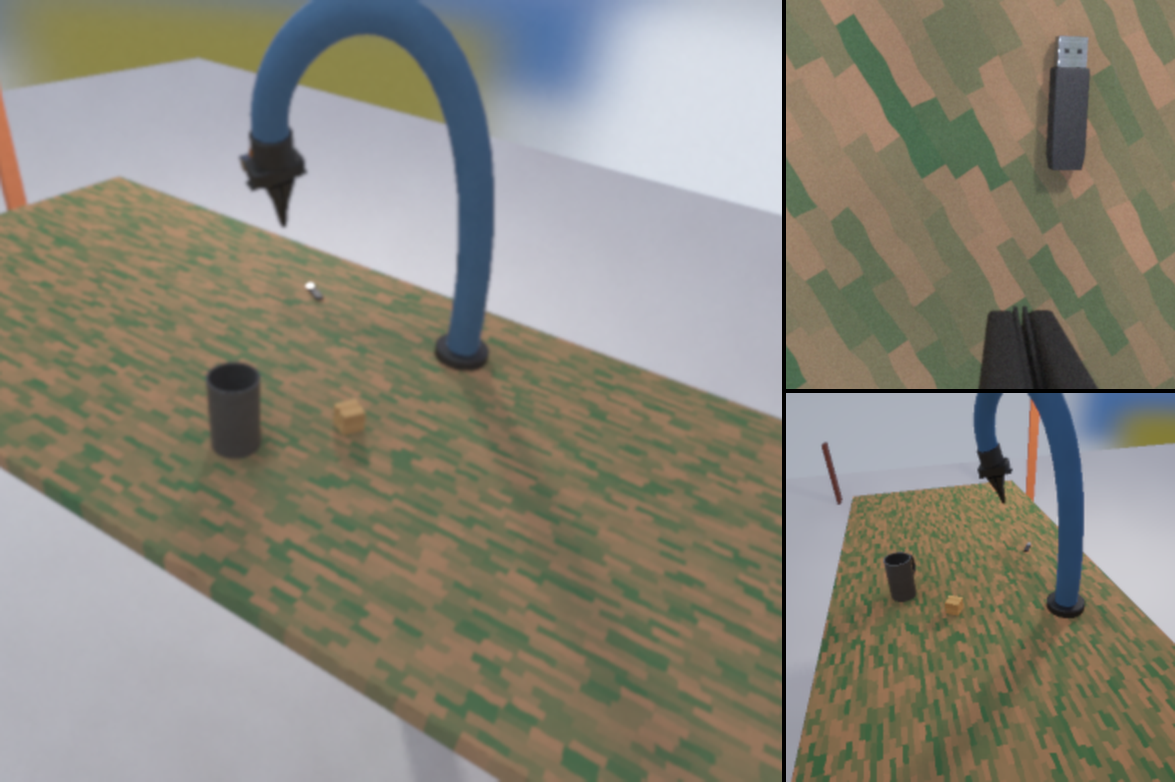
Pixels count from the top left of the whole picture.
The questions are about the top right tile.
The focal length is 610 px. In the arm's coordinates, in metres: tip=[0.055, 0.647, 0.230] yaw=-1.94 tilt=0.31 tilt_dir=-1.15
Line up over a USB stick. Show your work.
USB stick: pixel (1067, 104)
Spot straight below the gripper: (884, 167)
Gap right in the image ≈ 0.070 m
Gap up in the image ≈ 0.023 m
Image right, in the arm's axes = (cos(yaw), sin(yaw)) = (cos(-1.94), sin(-1.94)) = (-0.361, -0.933)
Image up, in the arm's axes = (-sin(yaw), cos(yaw)) = (0.933, -0.361)
Move = gap right · image right + gap up · image up = 0.070 · (-0.361, -0.933) + 0.023 · (0.933, -0.361) = (-0.004, -0.074) m
Target = tip + move = (0.055, 0.647) + (-0.004, -0.074) = (0.051, 0.573) m
Length of the move = √((-0.004)² + (-0.074)²) = 0.074 m
Already lined up (within 0.02 m)? 0.074 ≥ 0.02, so no
